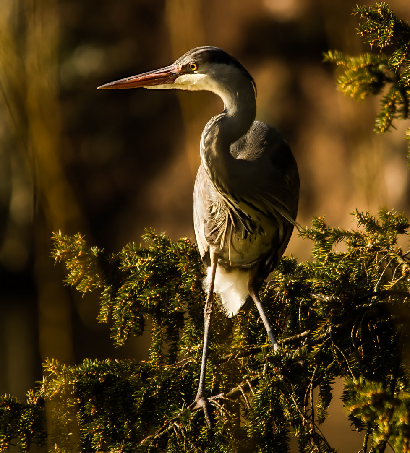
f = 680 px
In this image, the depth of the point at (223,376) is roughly 41 inches.
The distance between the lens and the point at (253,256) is 52 inches.
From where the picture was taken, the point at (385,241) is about 38 inches away.
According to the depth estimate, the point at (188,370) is 42 inches from the camera.
